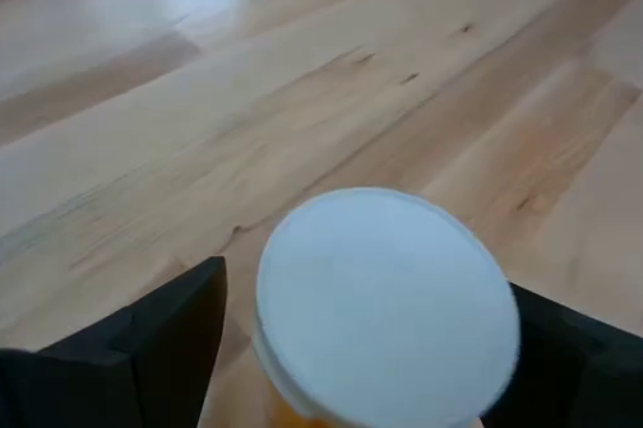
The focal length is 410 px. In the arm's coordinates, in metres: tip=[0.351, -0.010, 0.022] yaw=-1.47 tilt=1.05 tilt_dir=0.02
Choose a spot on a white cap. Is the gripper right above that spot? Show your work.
White cap: at (385, 303)
Spot straight below the gripper: (333, 274)
Gap right in the picture ~ 0.002 m
Gap up in the picture ~ -0.023 m
Picture right, in the arm's axes = (cos(yaw), sin(yaw)) = (cos(-1.47), sin(-1.47)) = (0.101, -0.995)
Picture up, in the arm's axes = (-sin(yaw), cos(yaw)) = (0.995, 0.101)
Move = gap right * picture right + gap up * picture up = 0.002 * (0.101, -0.995) + (-0.023) * (0.995, 0.101) = (-0.023, -0.004) m
Goal = tip + move = (0.351, -0.010) + (-0.023, -0.004) = (0.328, -0.014) m
Length of the move = sqrt((-0.023)**2 + (-0.004)**2) = 0.023 m
Lined up (within 0.02 m)? 0.023 >= 0.02, so no
